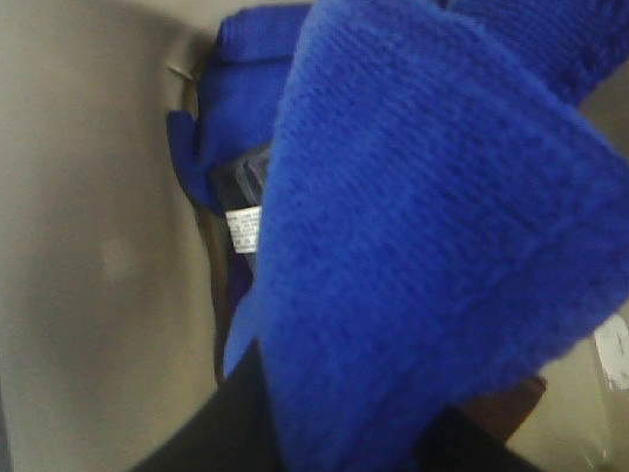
From the camera's viewpoint, the farther of pixel (106, 28) and pixel (6, 206) is pixel (106, 28).
Measured from the camera, pixel (269, 7) is 14 in away.
Looking at pixel (231, 12) and pixel (106, 363), what sits nearer the lens is pixel (106, 363).
From where the picture was taken, pixel (247, 203) is about 14 in away.
The camera is separated from pixel (79, 83) by 11 in.
